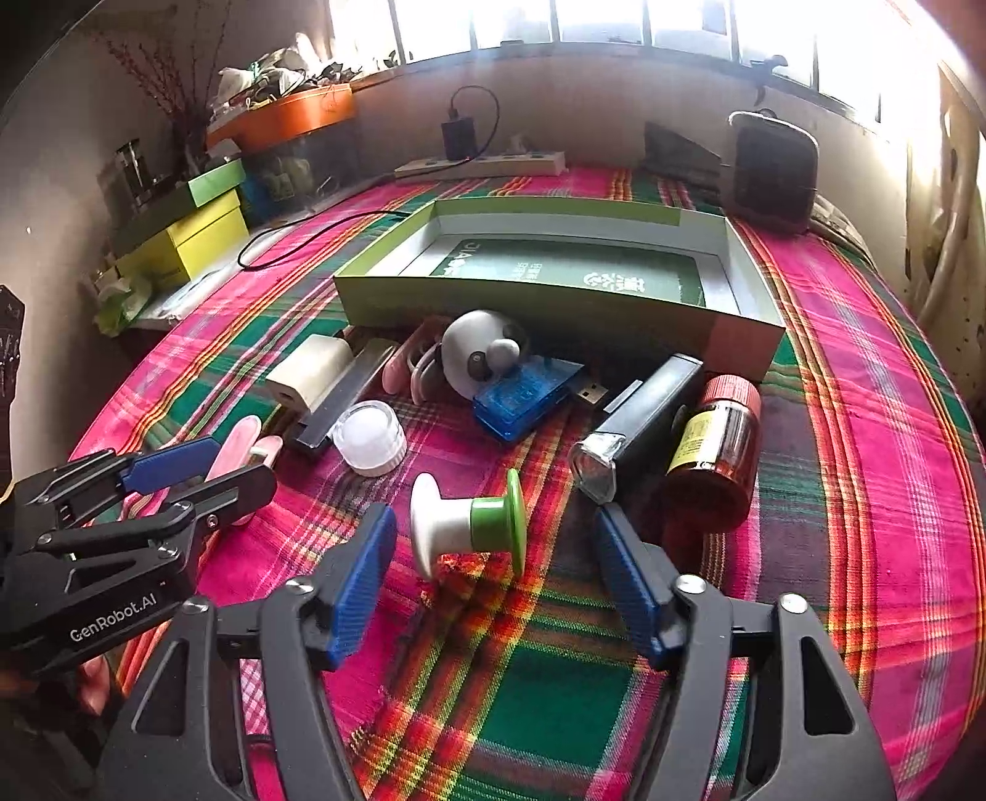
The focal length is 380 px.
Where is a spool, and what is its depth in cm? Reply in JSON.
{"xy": [443, 524], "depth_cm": 10.4}
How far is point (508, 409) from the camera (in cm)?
14.4
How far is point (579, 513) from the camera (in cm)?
12.8
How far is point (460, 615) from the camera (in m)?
0.108
